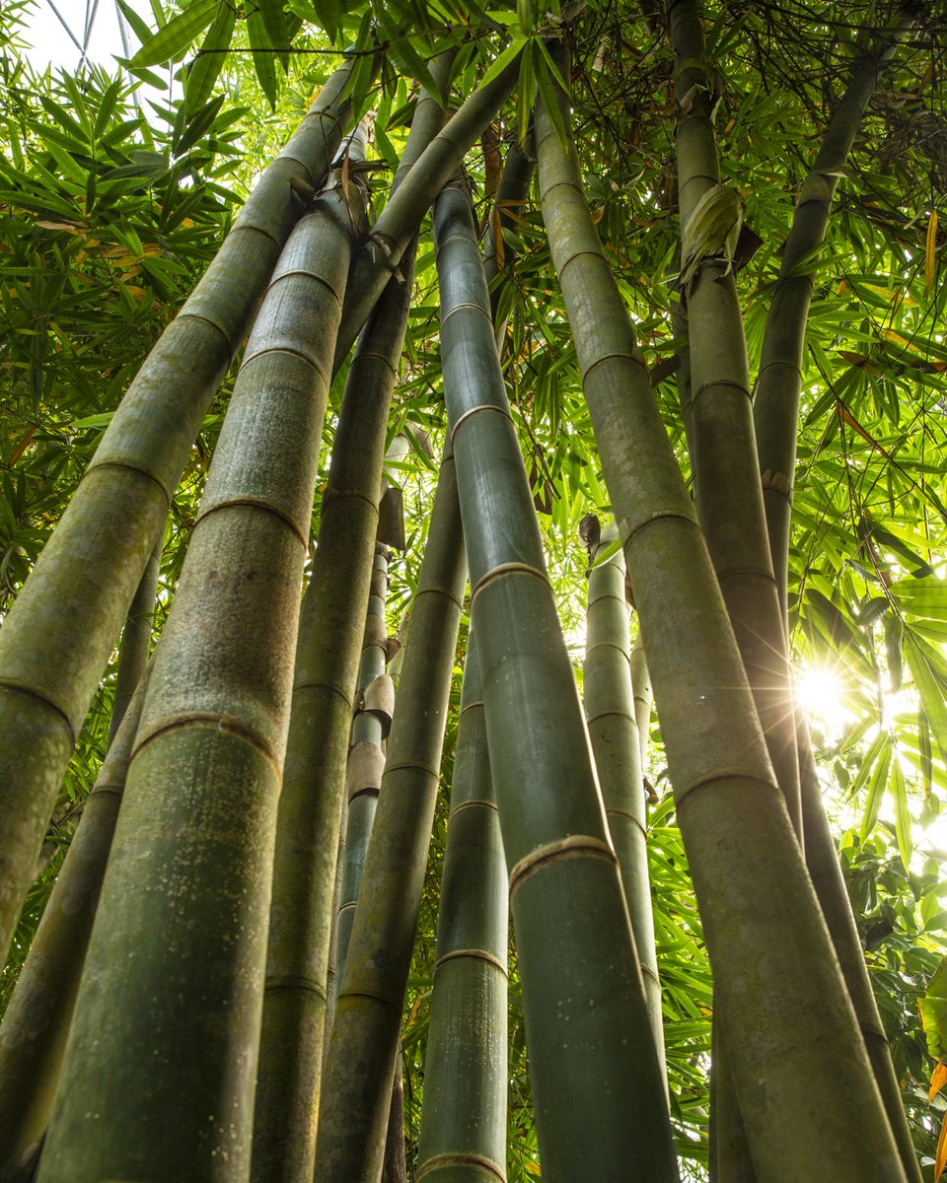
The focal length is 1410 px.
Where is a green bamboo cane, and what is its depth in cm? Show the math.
Location: (800, 298)
Endpoints: (781, 601), (876, 34)
Size in the image = sqrt((876 - 781)**2 + (601 - 34)**2) = 575 px
True size ~ 180.0 cm
Depth = focal length * true size / size in the image = 1410 * 180.0 / 575 = 441.4 cm
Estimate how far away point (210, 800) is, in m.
2.871
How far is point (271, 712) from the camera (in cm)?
306.3
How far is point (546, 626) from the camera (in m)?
3.439
